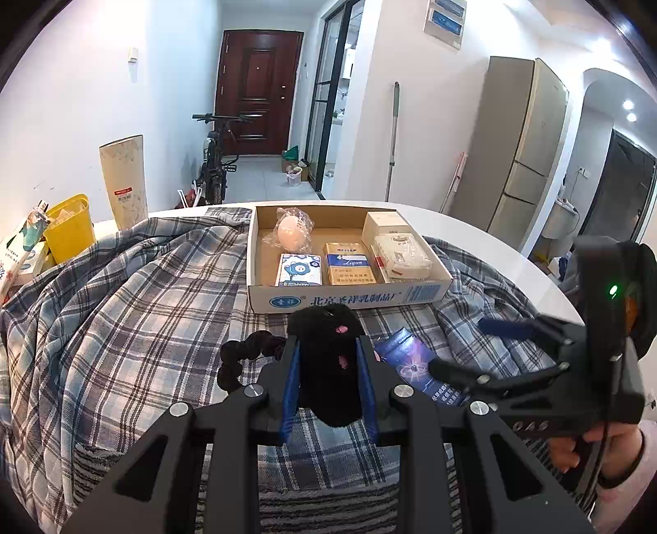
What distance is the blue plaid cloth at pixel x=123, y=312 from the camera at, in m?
about 0.211 m

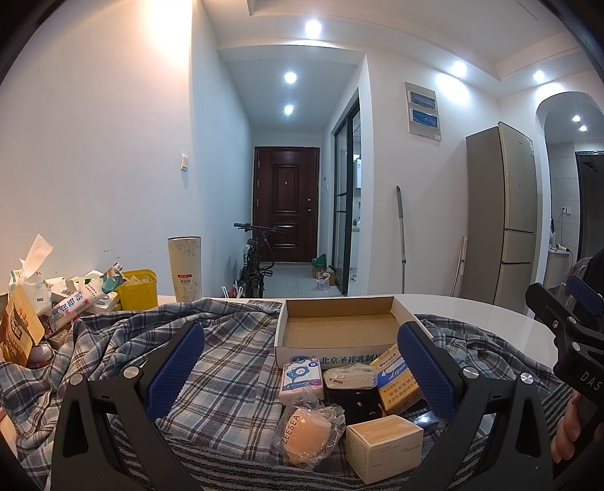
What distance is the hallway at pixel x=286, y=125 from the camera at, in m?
about 3.508 m

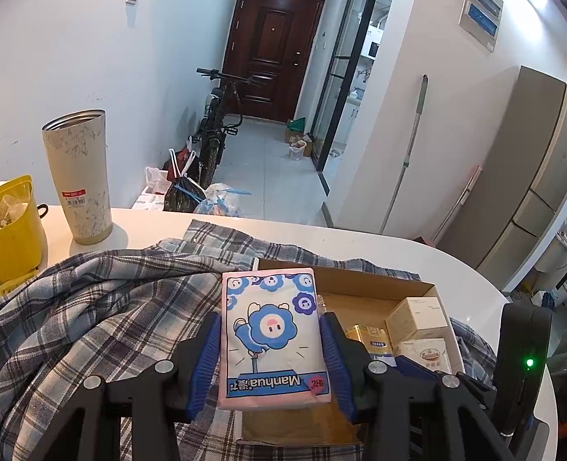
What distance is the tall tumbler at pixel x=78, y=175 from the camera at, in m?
about 0.212 m

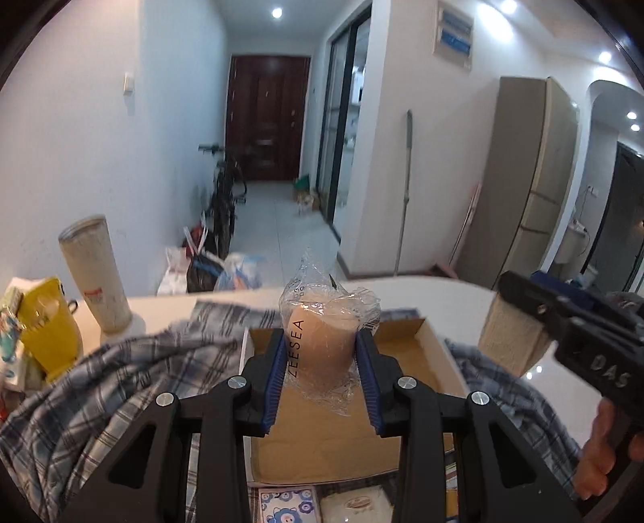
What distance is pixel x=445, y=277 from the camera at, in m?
about 1.652 m

